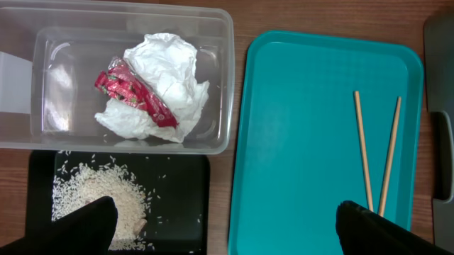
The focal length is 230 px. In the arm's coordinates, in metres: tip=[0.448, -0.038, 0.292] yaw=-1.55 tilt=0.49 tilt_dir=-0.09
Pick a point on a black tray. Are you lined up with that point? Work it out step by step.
Black tray: at (177, 236)
Where the gripper would land: (216, 153)
Gap right in the picture ≈ -0.064 m
Gap up in the picture ≈ -0.139 m
Picture right, in the arm's axes = (cos(yaw), sin(yaw)) = (cos(-1.55), sin(-1.55)) = (0.021, -1.000)
Picture up, in the arm's axes = (-sin(yaw), cos(yaw)) = (1.000, 0.021)
Move = gap right × picture right + gap up × picture up = -0.064 × (0.021, -1.000) + (-0.139) × (1.000, 0.021) = (-0.140, 0.061) m
Target = tip + move = (0.448, -0.038) + (-0.140, 0.061) = (0.308, 0.023) m
Distance to move = √((-0.140)² + 0.061²) = 0.153 m
Lined up (within 0.02 m)? 0.153 ≥ 0.02, so no
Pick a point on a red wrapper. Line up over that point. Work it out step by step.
Red wrapper: at (118, 83)
Where the gripper would land: (216, 153)
Gap right in the picture ≈ -0.150 m
Gap up in the picture ≈ 0.107 m
Picture right, in the arm's axes = (cos(yaw), sin(yaw)) = (cos(-1.55), sin(-1.55)) = (0.021, -1.000)
Picture up, in the arm's axes = (-sin(yaw), cos(yaw)) = (1.000, 0.021)
Move = gap right × picture right + gap up × picture up = -0.150 × (0.021, -1.000) + 0.107 × (1.000, 0.021) = (0.104, 0.152) m
Target = tip + move = (0.448, -0.038) + (0.104, 0.152) = (0.552, 0.114) m
Distance to move = √(0.104² + 0.152²) = 0.184 m
Lined up before the move (within 0.02 m)? 0.184 ≥ 0.02, so no
